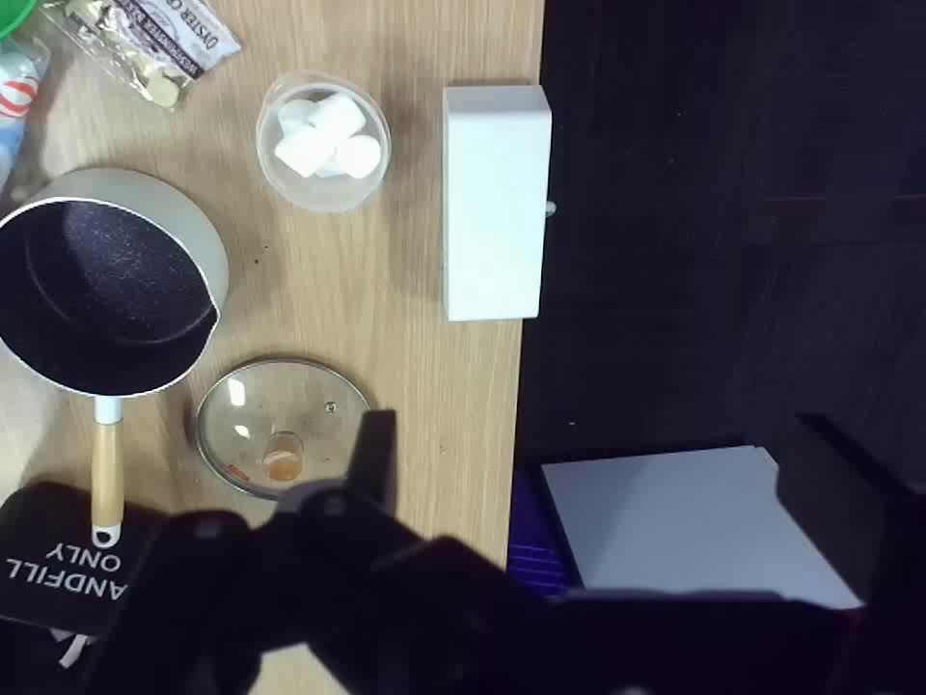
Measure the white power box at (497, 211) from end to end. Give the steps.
Real span ≈ 18.2 cm
Opposite edges: (497, 86), (497, 319)
Span in pixels = 319 − 86 = 233 px
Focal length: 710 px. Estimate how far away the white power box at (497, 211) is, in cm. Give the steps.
Distance from the camera = focal length × real span / span in pixels = 710 × 18.2 / 233 = 55.5 cm
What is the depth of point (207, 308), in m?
0.608
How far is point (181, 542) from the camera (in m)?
0.103
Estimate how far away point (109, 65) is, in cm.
51.4
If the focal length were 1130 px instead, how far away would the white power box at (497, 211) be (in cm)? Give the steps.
Distance from the camera = focal length × real span / span in pixels = 1130 × 18.2 / 233 = 88.3 cm
